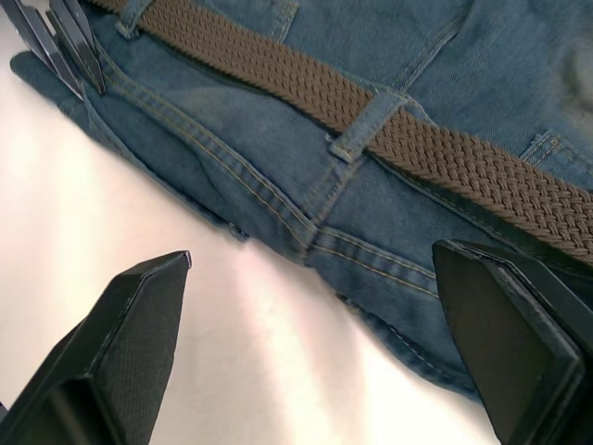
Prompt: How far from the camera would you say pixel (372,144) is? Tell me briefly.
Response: The estimated depth of pixel (372,144) from the camera is 15.6 cm.

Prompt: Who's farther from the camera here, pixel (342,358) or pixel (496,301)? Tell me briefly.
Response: Between pixel (342,358) and pixel (496,301), the one lying at greater depth is pixel (342,358).

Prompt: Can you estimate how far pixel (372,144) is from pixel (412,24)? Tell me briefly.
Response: The direct distance between pixel (412,24) and pixel (372,144) works out to 7.5 cm.

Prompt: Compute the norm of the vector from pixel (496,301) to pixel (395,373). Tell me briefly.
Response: The distance of pixel (496,301) from pixel (395,373) is about 12.2 cm.

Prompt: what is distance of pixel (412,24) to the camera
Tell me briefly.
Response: Along the camera's viewing axis, pixel (412,24) is 18.1 cm out.

